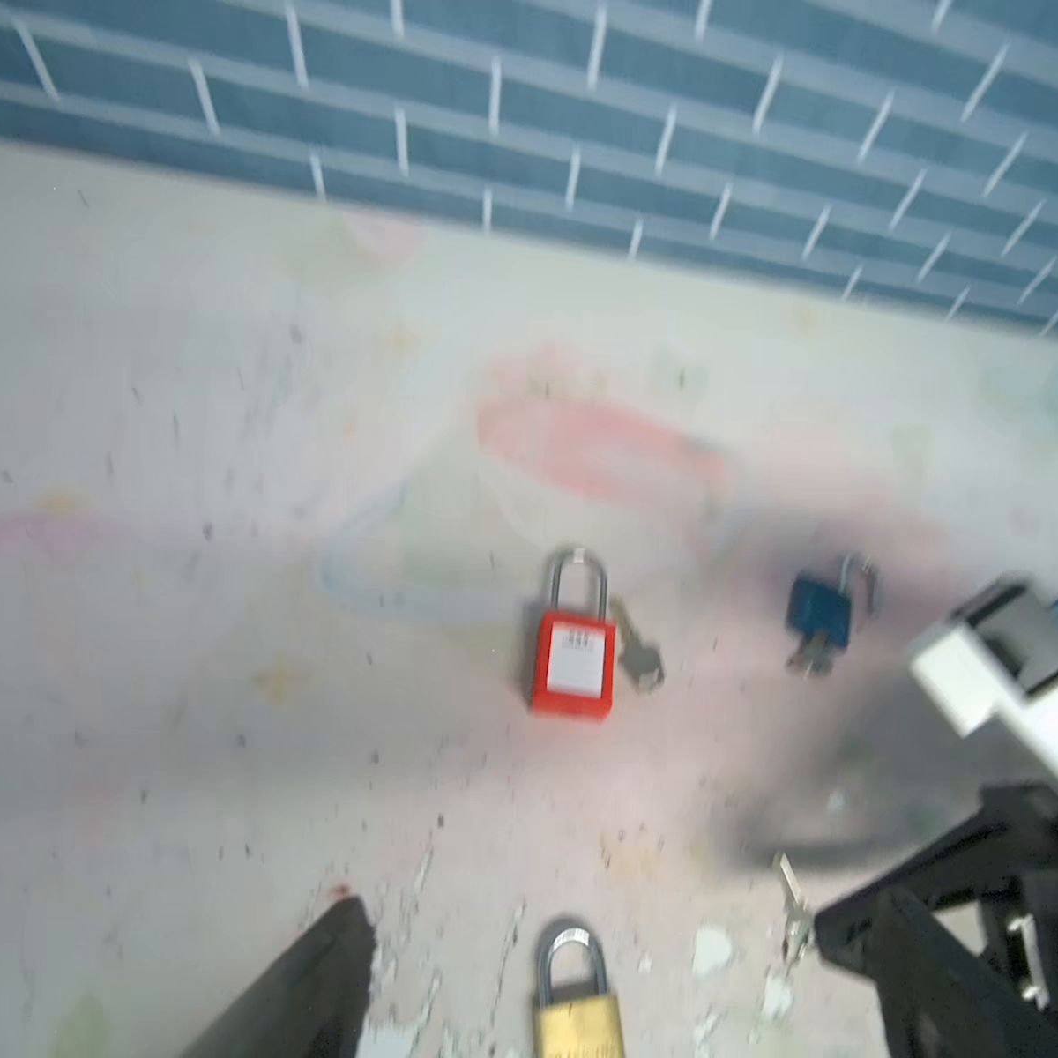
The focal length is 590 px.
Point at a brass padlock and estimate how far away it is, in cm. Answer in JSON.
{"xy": [565, 1019], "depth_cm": 23.9}
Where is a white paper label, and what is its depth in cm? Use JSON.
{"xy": [577, 644], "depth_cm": 29.9}
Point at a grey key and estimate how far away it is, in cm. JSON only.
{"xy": [642, 663], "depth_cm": 32.6}
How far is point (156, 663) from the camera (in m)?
0.266
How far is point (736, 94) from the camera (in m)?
0.425
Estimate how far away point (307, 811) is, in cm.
25.6
